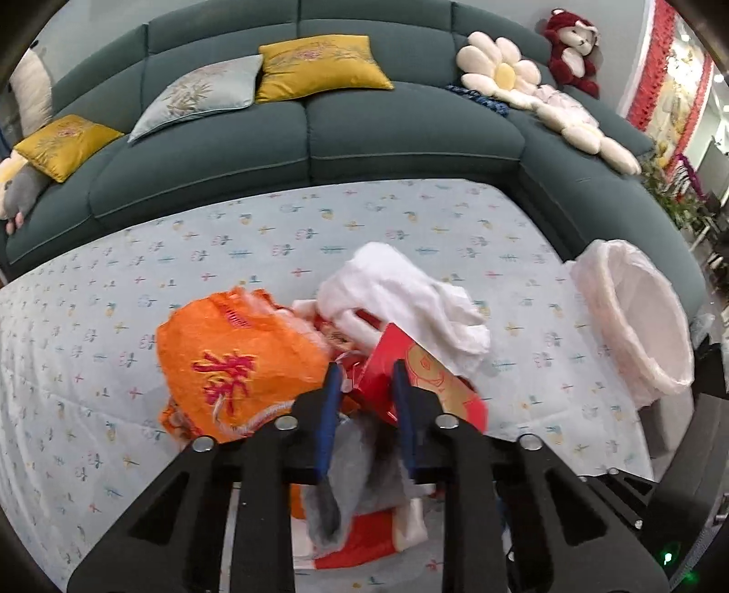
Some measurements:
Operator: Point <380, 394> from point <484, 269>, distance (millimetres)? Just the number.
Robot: 221
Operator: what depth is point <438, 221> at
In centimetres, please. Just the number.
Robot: 32
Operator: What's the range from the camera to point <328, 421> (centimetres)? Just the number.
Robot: 8
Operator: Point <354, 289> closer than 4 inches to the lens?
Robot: No
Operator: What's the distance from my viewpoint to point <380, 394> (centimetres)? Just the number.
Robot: 11
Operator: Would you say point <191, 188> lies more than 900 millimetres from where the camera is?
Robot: No
